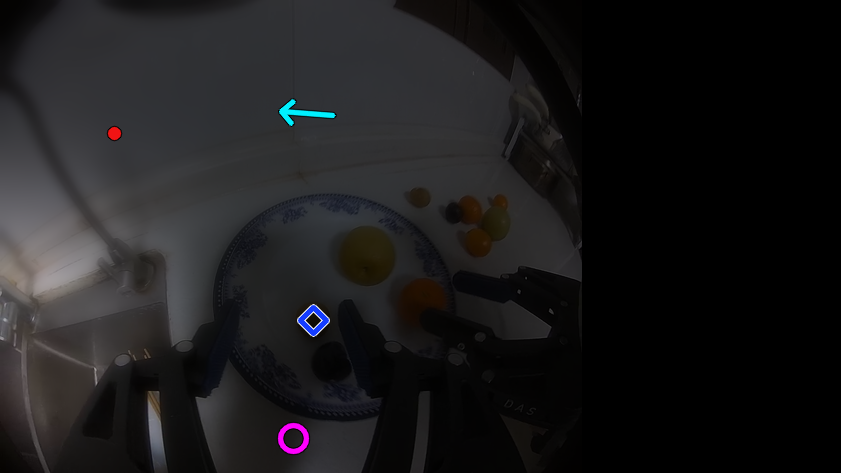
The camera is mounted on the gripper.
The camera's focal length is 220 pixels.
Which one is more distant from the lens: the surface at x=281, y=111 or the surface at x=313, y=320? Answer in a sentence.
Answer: Checking the surface at x=281, y=111 against the surface at x=313, y=320, the farther from the camera turns out to be the surface at x=281, y=111.
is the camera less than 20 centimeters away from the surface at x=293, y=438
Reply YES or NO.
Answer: YES
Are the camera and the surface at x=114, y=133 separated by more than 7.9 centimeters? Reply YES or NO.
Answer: YES
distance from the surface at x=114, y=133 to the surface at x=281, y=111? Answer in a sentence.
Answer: Taking depth into account, the surface at x=114, y=133 and the surface at x=281, y=111 are 19.0 centimeters apart.
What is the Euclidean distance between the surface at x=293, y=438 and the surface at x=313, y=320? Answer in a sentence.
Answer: The Euclidean distance from the surface at x=293, y=438 to the surface at x=313, y=320 measures 9.3 centimeters.
